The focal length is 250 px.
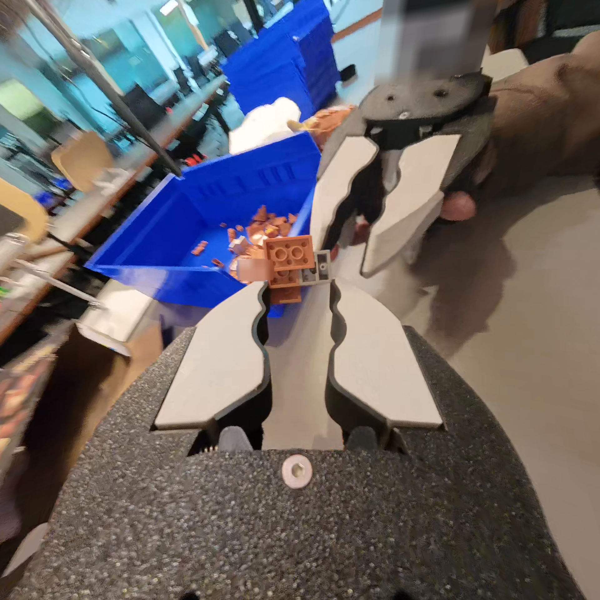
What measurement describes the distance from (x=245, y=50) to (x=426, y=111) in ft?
2.834

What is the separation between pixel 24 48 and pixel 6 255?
6.865 meters

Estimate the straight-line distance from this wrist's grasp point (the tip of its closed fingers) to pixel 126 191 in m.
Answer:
2.103

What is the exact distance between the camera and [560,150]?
0.214 meters

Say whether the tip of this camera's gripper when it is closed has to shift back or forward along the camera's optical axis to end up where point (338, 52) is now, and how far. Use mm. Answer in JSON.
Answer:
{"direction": "forward", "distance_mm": 990}

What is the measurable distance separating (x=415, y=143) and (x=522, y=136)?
0.377 ft

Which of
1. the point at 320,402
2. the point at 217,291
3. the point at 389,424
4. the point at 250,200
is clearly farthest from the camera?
the point at 250,200

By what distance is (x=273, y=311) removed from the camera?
273 mm

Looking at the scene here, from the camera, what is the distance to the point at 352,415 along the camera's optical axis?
69 millimetres

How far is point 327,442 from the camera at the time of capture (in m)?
0.193

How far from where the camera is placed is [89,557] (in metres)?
0.040

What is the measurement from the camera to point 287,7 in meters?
4.035

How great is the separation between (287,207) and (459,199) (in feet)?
0.889

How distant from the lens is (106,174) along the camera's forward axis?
5.470ft

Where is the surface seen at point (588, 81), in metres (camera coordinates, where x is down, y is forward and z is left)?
(-0.169, 0.195, -0.224)

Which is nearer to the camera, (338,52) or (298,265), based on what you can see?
(298,265)

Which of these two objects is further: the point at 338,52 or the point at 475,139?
the point at 338,52

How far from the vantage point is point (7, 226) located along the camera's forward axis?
0.374 meters

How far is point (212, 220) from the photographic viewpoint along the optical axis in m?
0.488

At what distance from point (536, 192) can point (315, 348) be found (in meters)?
0.258

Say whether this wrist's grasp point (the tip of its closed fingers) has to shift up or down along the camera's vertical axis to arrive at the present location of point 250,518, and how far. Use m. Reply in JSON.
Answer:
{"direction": "down", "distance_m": 0.047}

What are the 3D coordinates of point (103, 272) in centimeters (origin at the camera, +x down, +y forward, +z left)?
(-3.8, 35.2, 27.4)

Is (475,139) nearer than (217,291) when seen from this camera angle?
Yes

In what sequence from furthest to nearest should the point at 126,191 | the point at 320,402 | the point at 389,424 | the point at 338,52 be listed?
the point at 126,191
the point at 338,52
the point at 320,402
the point at 389,424

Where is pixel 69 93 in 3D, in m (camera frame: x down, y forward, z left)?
(-3.773, 4.602, 4.213)

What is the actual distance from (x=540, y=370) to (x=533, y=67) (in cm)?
25.0

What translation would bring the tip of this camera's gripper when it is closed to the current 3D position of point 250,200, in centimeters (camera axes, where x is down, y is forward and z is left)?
(-15.4, 26.7, 8.1)
